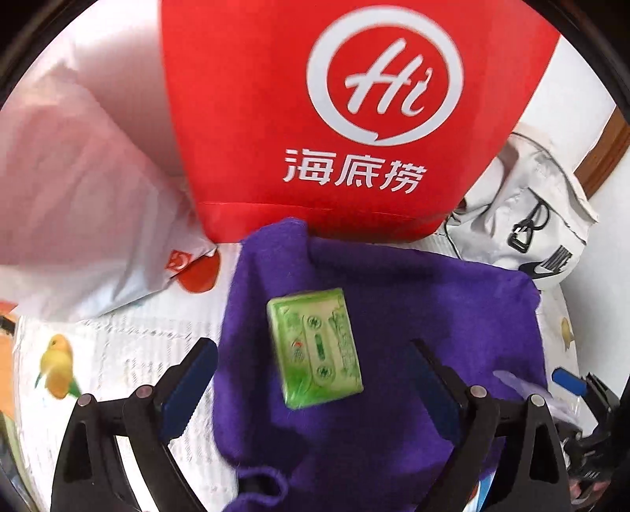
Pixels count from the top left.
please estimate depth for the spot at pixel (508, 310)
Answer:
22.2 centimetres
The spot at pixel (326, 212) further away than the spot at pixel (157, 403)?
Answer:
yes
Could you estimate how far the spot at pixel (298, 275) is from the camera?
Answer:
16.8 centimetres
